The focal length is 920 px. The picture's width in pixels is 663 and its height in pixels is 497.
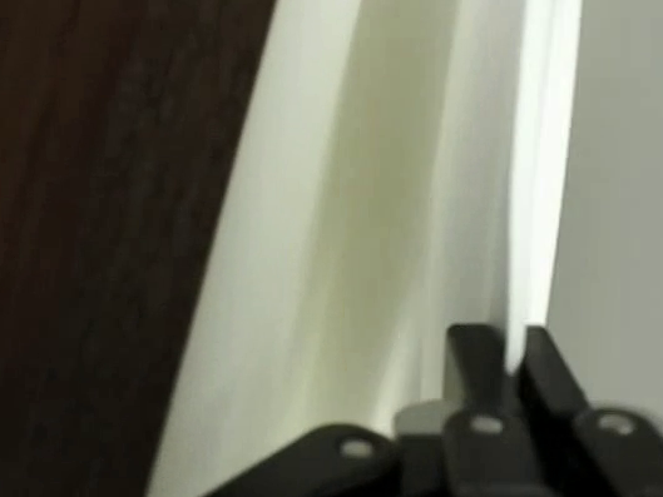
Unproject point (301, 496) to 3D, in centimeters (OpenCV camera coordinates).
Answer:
(-0.4, 2.9, 10.7)

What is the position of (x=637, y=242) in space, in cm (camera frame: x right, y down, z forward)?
(14.2, -0.3, 42.9)

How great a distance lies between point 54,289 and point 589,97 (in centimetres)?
36.2

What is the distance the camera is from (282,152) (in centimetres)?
15.0

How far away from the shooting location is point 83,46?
14.0 cm

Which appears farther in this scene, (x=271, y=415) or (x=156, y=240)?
(x=271, y=415)

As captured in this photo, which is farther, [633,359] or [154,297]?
[633,359]

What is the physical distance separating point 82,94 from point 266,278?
0.04 meters

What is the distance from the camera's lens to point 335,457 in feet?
0.38

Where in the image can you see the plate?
[549,89]

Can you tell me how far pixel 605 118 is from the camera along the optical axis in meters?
0.44

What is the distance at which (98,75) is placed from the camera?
139 millimetres

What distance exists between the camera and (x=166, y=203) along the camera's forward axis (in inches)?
5.26

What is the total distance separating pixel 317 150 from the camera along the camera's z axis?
166 millimetres

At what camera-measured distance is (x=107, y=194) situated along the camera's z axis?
0.443ft

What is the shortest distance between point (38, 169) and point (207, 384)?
0.134 feet

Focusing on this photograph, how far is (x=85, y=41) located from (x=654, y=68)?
363 mm

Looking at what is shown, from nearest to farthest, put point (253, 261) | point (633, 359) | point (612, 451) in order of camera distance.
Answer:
point (612, 451)
point (253, 261)
point (633, 359)
